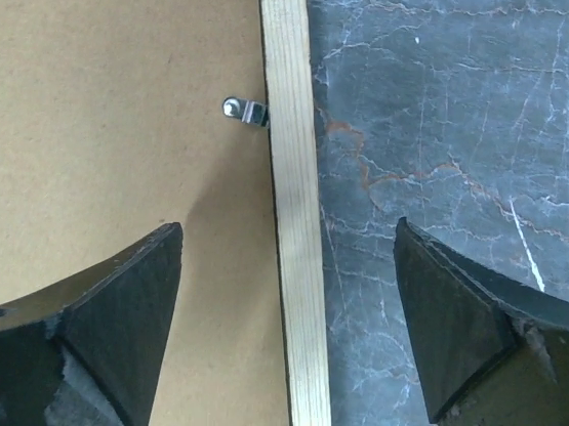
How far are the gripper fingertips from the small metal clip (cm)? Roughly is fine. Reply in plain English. Measured at the fingertips, my distance to the small metal clip is 5 cm.
